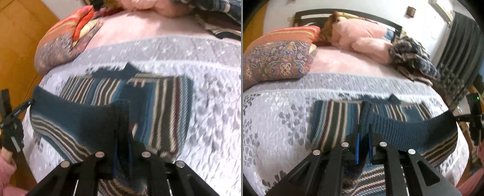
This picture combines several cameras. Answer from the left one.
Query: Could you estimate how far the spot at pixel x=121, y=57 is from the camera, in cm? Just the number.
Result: 41.9
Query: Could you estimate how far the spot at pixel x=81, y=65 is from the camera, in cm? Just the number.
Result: 52.7
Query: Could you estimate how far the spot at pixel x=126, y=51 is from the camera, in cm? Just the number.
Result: 42.5
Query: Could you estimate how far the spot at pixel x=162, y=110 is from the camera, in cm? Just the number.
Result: 22.4
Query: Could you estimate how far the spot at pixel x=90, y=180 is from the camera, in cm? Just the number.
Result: 5.0
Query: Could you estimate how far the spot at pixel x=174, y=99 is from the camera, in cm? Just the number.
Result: 21.3
